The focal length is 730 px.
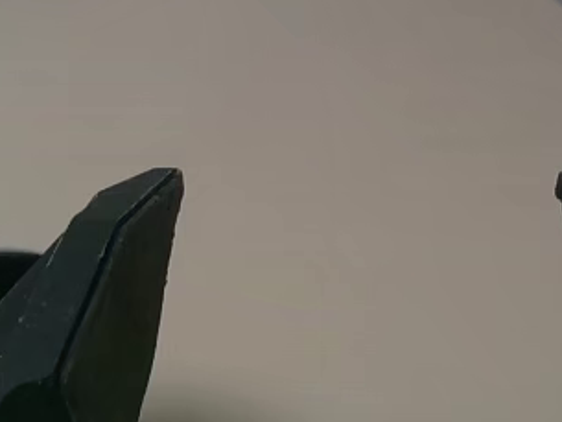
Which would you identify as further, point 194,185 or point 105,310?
point 194,185

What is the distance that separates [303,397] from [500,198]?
0.18 m

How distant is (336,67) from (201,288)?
0.24 meters

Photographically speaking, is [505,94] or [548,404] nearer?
[548,404]

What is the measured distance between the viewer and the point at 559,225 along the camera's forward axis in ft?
1.27

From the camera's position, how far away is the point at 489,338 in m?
0.32

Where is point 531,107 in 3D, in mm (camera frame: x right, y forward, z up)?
(172, 485, 71)

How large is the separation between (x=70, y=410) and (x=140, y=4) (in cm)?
58.1

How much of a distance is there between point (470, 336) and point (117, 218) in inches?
9.82

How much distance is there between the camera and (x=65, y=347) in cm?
8.3

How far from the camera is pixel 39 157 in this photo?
1.404 ft

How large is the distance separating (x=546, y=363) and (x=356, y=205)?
0.13 metres

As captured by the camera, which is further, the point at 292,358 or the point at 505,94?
the point at 505,94

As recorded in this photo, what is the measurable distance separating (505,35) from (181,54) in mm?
266

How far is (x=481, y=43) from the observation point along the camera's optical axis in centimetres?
56.7

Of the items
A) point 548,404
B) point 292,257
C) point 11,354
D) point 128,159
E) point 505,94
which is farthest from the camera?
point 505,94

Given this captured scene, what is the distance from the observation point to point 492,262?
0.36m

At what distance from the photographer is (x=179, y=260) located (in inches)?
14.17

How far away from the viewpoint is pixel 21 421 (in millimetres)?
78

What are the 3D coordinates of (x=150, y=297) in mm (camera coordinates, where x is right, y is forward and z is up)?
(-20, 112, -13)

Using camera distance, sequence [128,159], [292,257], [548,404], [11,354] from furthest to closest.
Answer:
[128,159] > [292,257] > [548,404] > [11,354]

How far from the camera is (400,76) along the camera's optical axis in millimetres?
519

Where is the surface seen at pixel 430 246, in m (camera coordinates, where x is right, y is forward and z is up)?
(0.076, 0.370, -0.017)
